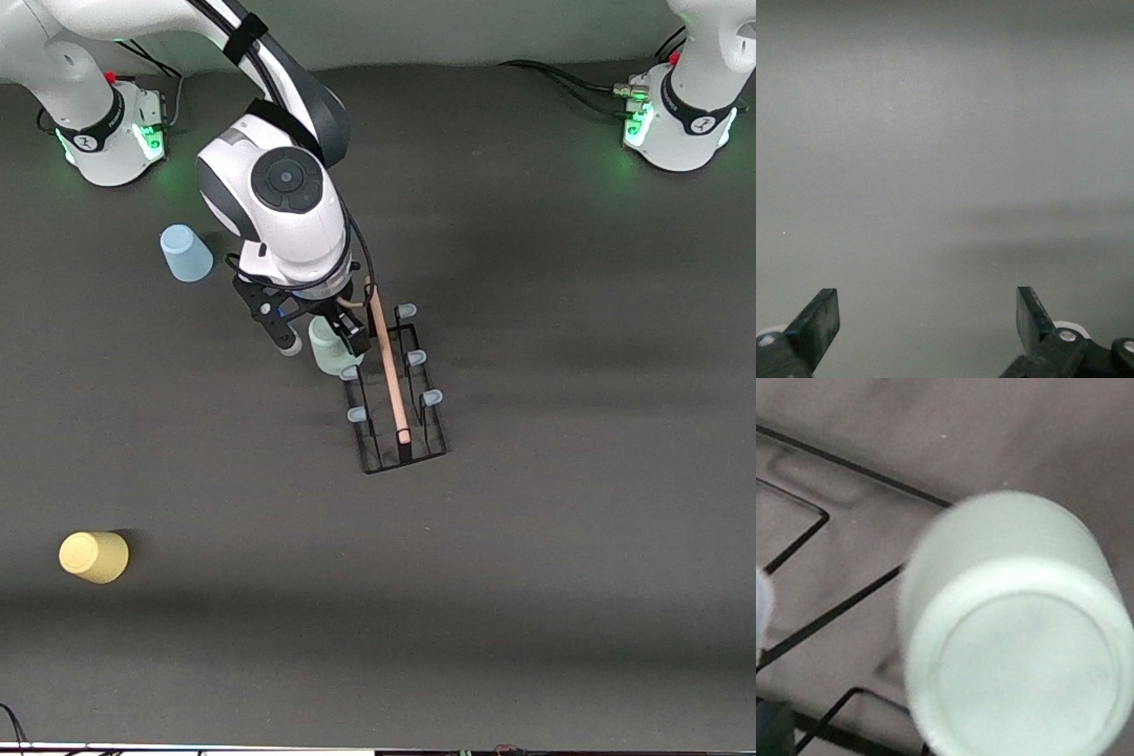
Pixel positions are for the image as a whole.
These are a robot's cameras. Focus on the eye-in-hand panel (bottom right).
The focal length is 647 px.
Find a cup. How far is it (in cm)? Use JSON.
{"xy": [1018, 635], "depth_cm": 14.8}
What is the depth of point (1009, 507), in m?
0.192
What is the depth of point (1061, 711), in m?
0.151
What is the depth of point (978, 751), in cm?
15.2
